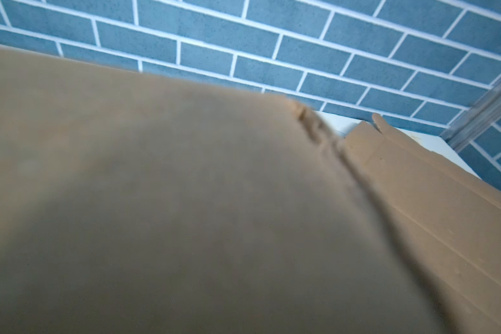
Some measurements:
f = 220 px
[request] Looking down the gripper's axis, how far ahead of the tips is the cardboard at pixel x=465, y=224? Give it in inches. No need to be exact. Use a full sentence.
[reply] The approach depth from the fingertips to the cardboard at pixel x=465, y=224 is about 7 inches.
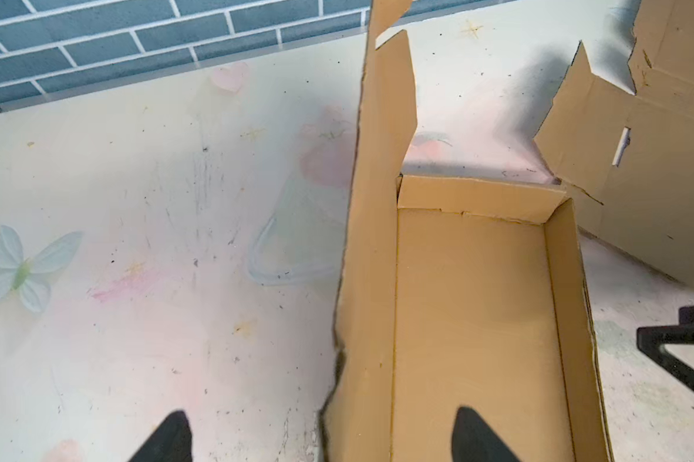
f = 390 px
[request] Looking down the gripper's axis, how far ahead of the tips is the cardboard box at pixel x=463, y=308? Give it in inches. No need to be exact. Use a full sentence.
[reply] The approach depth from the fingertips to the cardboard box at pixel x=463, y=308 is about 9 inches.
